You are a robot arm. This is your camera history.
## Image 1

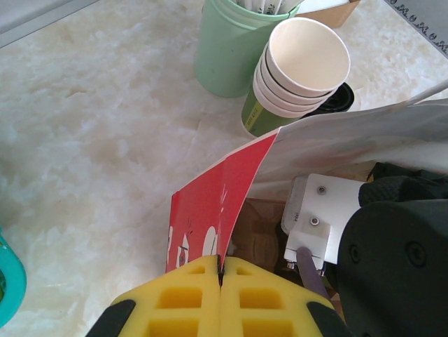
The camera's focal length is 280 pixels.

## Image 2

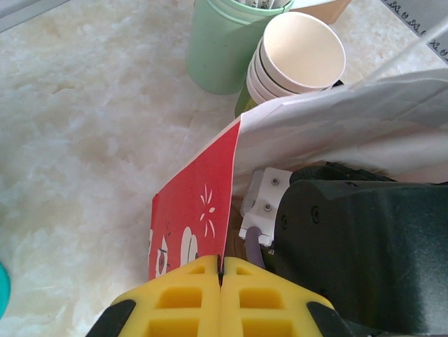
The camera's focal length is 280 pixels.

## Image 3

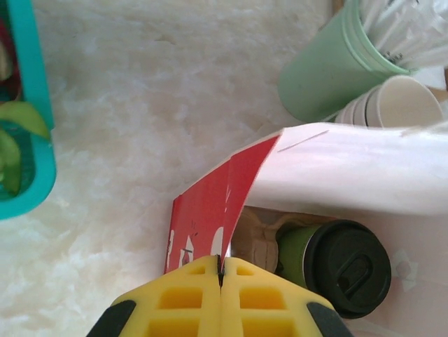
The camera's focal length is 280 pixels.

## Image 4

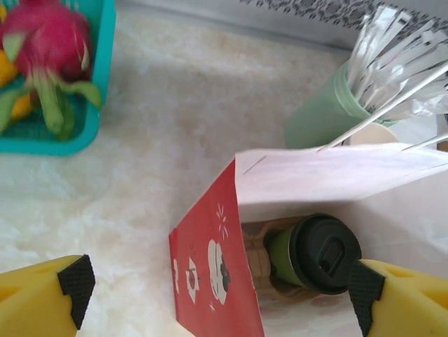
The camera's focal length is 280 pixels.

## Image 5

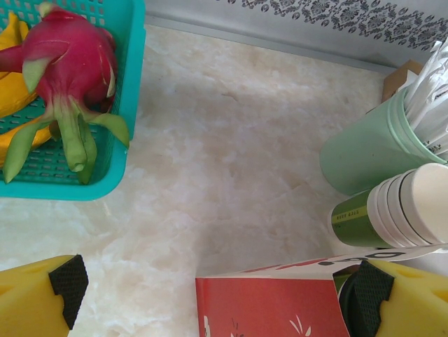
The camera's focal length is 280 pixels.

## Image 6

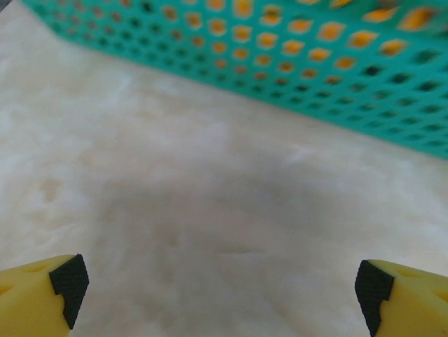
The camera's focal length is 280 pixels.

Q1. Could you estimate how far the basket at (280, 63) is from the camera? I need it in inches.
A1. About 4.9 inches

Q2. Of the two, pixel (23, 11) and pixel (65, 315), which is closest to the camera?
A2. Pixel (65, 315)

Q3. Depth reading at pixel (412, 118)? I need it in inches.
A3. About 5.1 inches

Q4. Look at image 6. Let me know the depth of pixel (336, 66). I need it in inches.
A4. About 4.5 inches

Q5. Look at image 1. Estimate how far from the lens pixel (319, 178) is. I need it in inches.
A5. About 6.9 inches

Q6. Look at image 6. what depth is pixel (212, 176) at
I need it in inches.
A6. About 6.0 inches

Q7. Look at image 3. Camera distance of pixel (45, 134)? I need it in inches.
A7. About 7.8 inches

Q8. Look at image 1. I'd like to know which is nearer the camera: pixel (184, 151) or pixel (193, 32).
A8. Pixel (184, 151)

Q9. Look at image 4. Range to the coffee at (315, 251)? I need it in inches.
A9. About 11.5 inches

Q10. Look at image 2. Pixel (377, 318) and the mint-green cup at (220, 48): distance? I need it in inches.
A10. About 12.6 inches

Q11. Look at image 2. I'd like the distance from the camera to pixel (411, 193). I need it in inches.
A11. About 2.9 inches

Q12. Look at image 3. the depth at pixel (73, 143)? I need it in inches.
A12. About 12.4 inches

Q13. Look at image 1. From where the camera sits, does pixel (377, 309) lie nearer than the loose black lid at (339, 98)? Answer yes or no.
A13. Yes

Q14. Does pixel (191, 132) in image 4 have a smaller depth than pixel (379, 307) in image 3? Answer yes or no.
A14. No

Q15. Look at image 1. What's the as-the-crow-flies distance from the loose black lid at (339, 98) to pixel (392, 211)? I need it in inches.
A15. About 15.1 inches

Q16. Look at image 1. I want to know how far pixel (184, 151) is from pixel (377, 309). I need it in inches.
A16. About 12.9 inches

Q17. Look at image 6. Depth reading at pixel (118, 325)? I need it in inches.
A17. About 4.8 inches

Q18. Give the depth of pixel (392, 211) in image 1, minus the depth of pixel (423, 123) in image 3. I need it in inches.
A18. -8.6 inches

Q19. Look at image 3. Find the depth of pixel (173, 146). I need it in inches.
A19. About 13.7 inches

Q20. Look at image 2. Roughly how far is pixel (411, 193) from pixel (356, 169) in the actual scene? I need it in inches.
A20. About 5.7 inches

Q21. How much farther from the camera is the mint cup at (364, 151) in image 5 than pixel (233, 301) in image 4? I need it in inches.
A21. 8.1 inches

